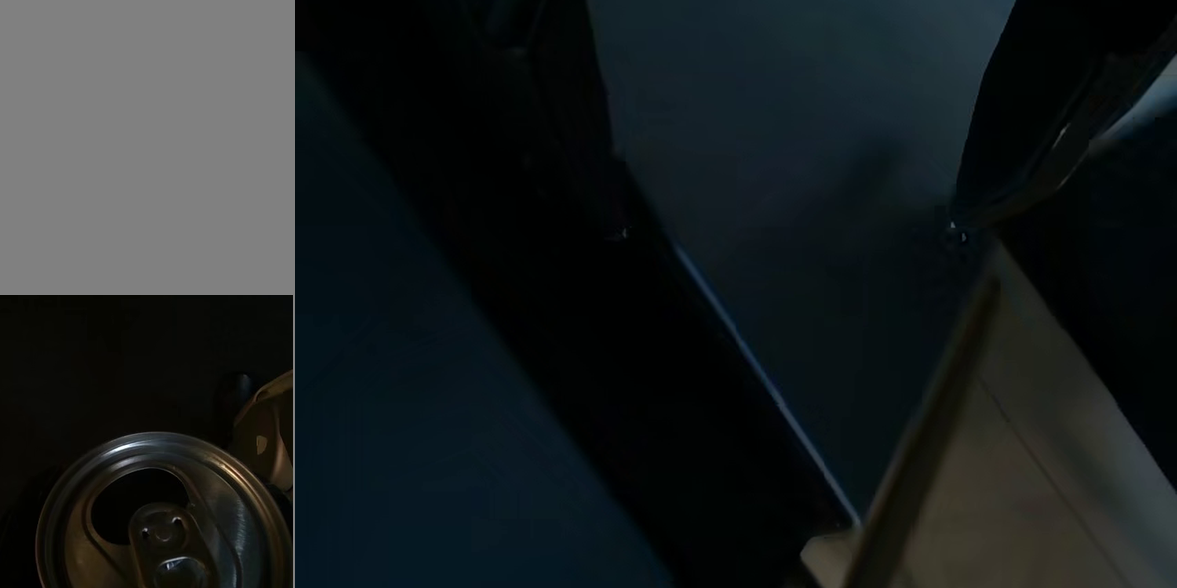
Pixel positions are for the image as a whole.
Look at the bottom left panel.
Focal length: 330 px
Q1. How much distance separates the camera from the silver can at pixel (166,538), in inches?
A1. 2.7 inches

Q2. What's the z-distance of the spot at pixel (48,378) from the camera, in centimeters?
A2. 60.7 centimeters

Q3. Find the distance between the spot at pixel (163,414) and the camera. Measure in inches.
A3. 23.6 inches

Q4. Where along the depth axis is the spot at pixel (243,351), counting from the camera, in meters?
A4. 0.563 meters

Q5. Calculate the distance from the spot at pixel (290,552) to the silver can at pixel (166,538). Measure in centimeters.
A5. 2.5 centimeters

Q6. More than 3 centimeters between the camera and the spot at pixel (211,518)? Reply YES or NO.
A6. YES

